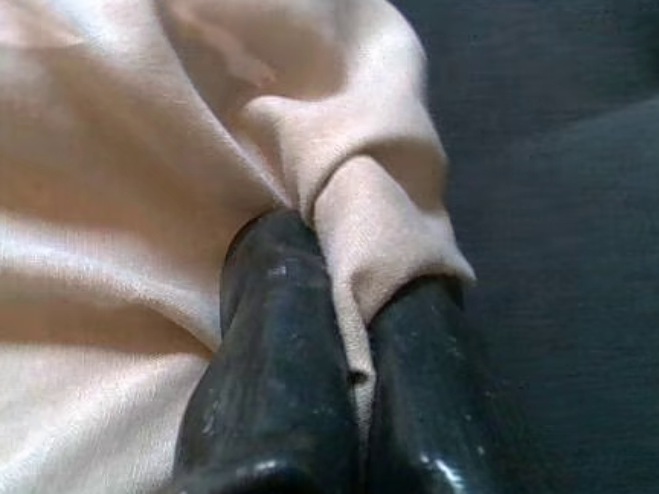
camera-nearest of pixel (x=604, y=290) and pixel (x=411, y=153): Pixel (x=411, y=153).
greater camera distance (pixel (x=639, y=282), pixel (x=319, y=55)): Pixel (x=639, y=282).
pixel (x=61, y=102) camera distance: 83 mm.
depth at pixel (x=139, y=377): 83 mm.
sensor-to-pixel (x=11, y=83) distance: 80 mm.
